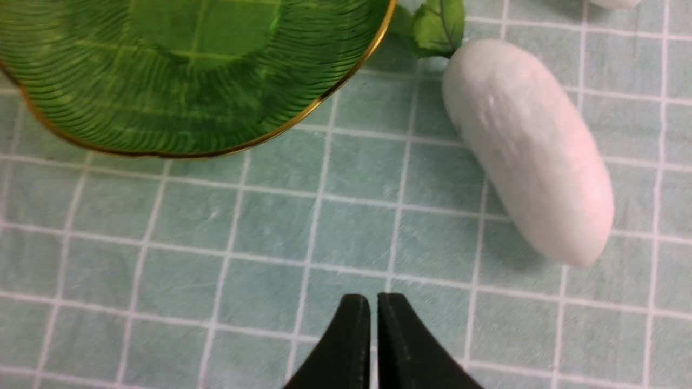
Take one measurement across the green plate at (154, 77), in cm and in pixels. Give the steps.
True size ≈ 19.2 cm
Edge pixels: (15, 78), (347, 78)
Apparent size = 347 − 15 = 332 px
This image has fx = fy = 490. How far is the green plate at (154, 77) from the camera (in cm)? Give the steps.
Distance from the camera = focal length × true size / apparent size = 490 × 19.2 / 332 = 28.3 cm
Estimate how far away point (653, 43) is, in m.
0.30
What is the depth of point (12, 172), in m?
0.30
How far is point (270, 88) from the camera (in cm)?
30.4
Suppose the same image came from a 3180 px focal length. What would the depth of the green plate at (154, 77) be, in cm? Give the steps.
Distance from the camera = focal length × true size / apparent size = 3180 × 19.2 / 332 = 183.9 cm
